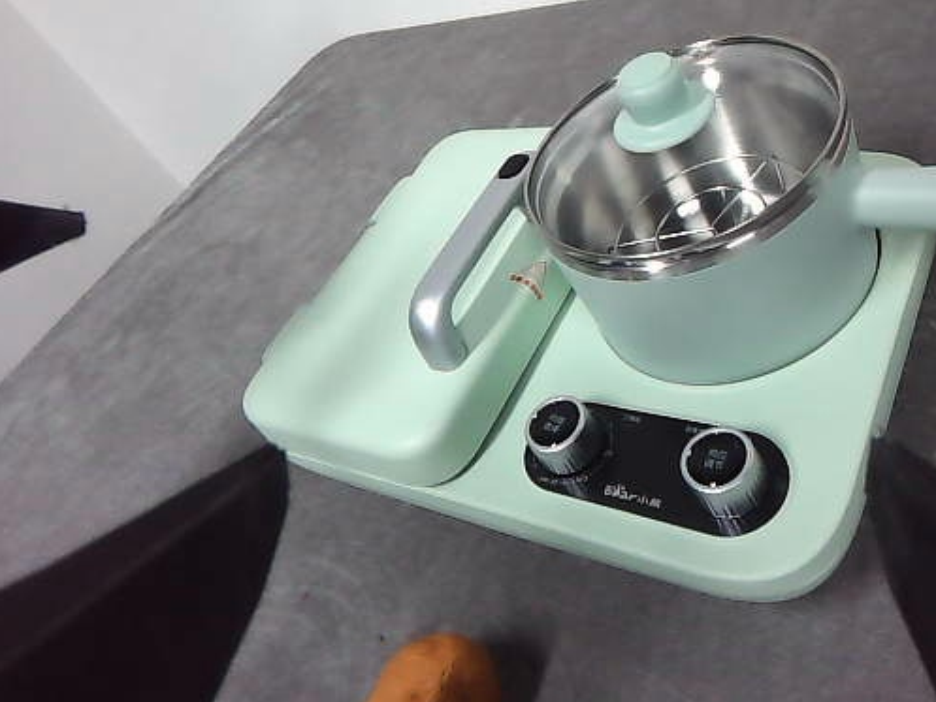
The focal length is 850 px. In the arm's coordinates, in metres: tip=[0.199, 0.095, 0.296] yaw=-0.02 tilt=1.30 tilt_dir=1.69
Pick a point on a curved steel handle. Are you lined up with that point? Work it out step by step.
Curved steel handle: pixel (441, 275)
Going straight down, the gripper lands: below the image
Offset right in the image: about -0.142 m
Offset up in the image: about 0.269 m
Image right, in the arm's axes = (cos(yaw), sin(yaw)) = (cos(-0.02), sin(-0.02)) = (1.000, -0.020)
Image up, in the arm's axes = (-sin(yaw), cos(yaw)) = (0.020, 1.000)
Move = offset right * image right + offset up * image up = -0.142 * (1.000, -0.020) + 0.269 * (0.020, 1.000) = (-0.137, 0.272) m
New position = tip + move = (0.199, 0.095) + (-0.137, 0.272) = (0.062, 0.367) m
Distance to move = sqrt((-0.137)^2 + 0.272^2) = 0.305 m
Lined up (within 0.02 m)? 0.305 >= 0.02, so no
